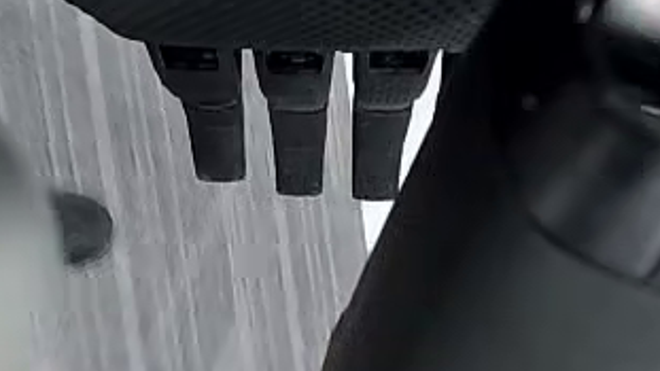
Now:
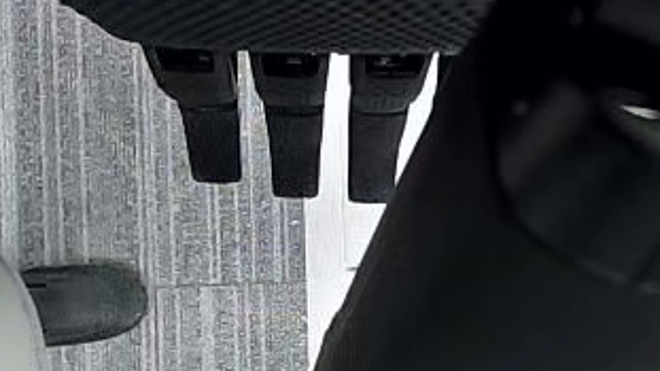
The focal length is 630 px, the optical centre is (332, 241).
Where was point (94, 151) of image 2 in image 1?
hidden
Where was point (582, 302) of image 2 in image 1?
on the gripper
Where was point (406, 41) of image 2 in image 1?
on the gripper
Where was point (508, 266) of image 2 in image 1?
on the gripper
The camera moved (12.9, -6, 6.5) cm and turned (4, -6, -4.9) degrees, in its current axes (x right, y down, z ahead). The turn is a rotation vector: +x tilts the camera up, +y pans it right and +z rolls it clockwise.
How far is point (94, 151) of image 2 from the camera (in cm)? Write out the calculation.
Match in image 1: hidden, so can't triangulate
Depth by eye: about 57.2 cm
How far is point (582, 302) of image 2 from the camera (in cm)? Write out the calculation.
Match in image 1: it moves with the camera, so can't triangulate
Depth by eye: about 4.3 cm
